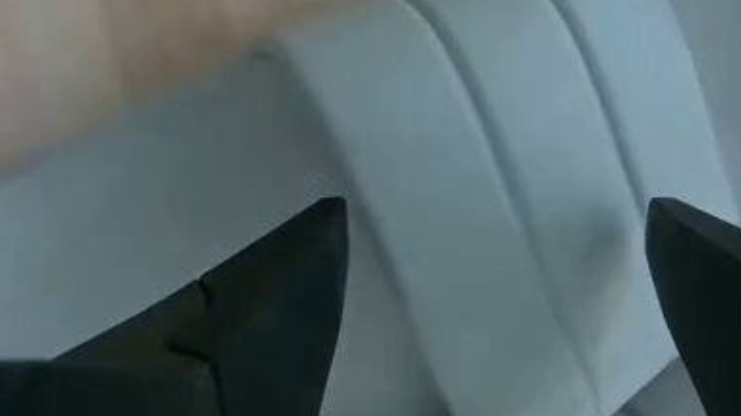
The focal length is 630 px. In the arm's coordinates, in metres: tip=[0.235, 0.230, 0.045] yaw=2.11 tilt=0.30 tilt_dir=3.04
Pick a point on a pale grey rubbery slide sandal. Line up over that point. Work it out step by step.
Pale grey rubbery slide sandal: pixel (498, 258)
Where the gripper would land: (518, 223)
Offset right in the picture ≈ -0.004 m
Offset up in the picture ≈ -0.005 m
Picture right, in the arm's axes = (cos(yaw), sin(yaw)) = (cos(2.11), sin(2.11)) = (-0.513, 0.858)
Picture up, in the arm's axes = (-sin(yaw), cos(yaw)) = (-0.858, -0.513)
Move = offset right · picture right + offset up · picture up = -0.004 · (-0.513, 0.858) + (-0.005) · (-0.858, -0.513) = (0.006, -0.001) m
Target = tip + move = (0.235, 0.230) + (0.006, -0.001) = (0.241, 0.229) m
Distance to move = √(0.006² + (-0.001)²) = 0.006 m
Lined up already (within 0.02 m)? 0.006 < 0.02, so yes
